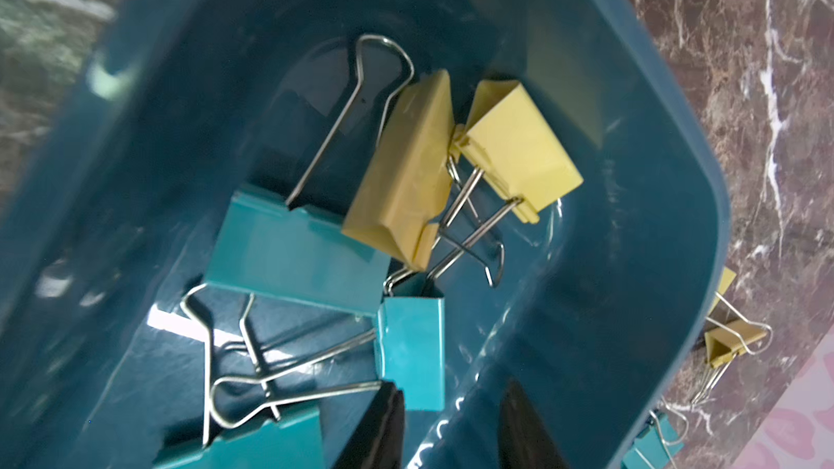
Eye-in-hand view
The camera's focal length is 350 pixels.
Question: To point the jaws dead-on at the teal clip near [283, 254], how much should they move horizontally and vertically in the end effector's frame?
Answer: Move the gripper 48 millimeters to the left and 31 millimeters up.

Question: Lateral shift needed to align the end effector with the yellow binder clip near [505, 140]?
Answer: Approximately 18 millimeters to the right.

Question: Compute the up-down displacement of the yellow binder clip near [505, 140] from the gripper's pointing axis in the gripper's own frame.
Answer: 54 millimeters up in the tool frame.

